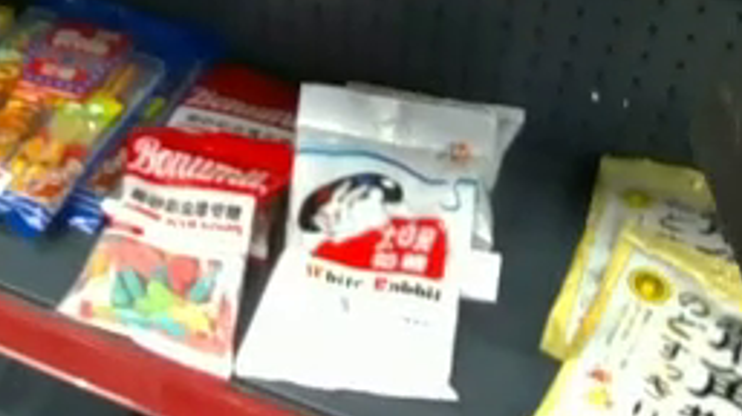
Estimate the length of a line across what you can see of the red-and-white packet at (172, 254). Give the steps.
True span ≈ 16.3 cm
Opposite edges: (143, 344), (213, 133)
Apparent span = √((213 - 143)² + (344 - 133)²) = 222 px
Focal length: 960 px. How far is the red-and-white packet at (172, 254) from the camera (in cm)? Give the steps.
Depth = focal length × true span / apparent span = 960 × 16.3 / 222 = 70.5 cm
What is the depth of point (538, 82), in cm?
72.6
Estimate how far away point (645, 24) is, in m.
0.659
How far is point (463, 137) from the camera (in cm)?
68.5
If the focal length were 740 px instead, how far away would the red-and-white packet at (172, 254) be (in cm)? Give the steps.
Depth = focal length × true span / apparent span = 740 × 16.3 / 222 = 54.3 cm
